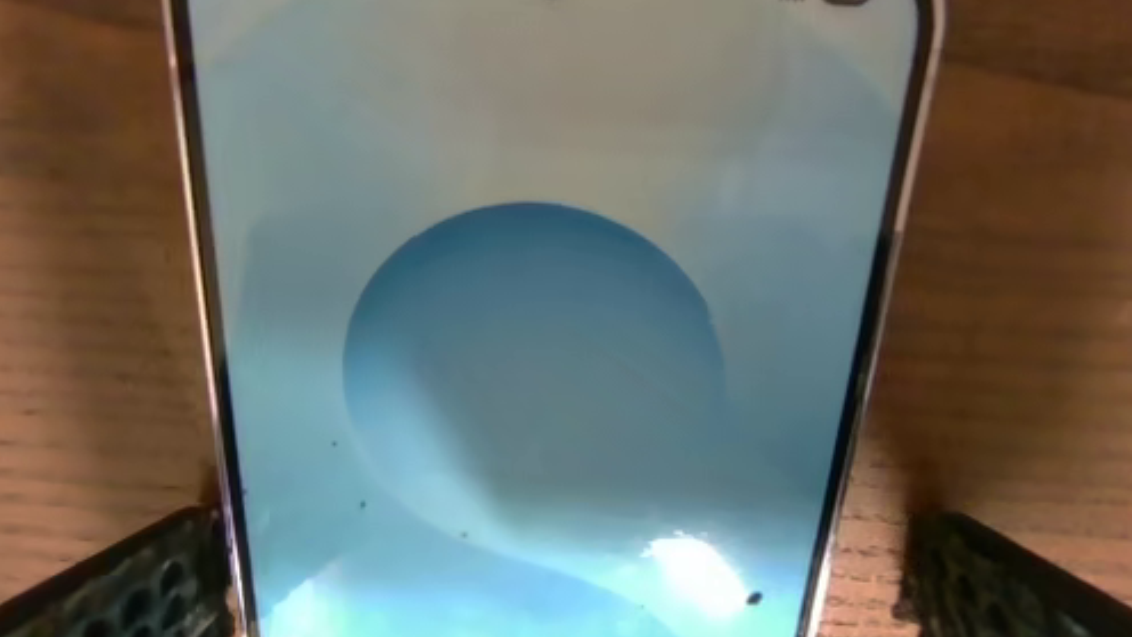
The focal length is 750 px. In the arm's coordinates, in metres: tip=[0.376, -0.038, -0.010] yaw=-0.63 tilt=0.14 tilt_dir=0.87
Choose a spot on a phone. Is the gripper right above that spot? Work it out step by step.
Phone: pixel (548, 113)
Going straight down, the gripper lands at: (560, 555)
Offset right in the picture: about -0.002 m
Offset up in the picture: about 0.055 m
Picture right, in the arm's axes = (cos(yaw), sin(yaw)) = (cos(-0.63), sin(-0.63)) = (0.808, -0.589)
Picture up, in the arm's axes = (-sin(yaw), cos(yaw)) = (0.589, 0.808)
Move = offset right * picture right + offset up * picture up = -0.002 * (0.808, -0.589) + 0.055 * (0.589, 0.808) = (0.031, 0.046) m
New position = tip + move = (0.376, -0.038) + (0.031, 0.046) = (0.407, 0.008) m
Distance to move = sqrt(0.031^2 + 0.046^2) = 0.055 m
Lined up (within 0.02 m)? 0.055 >= 0.02, so no
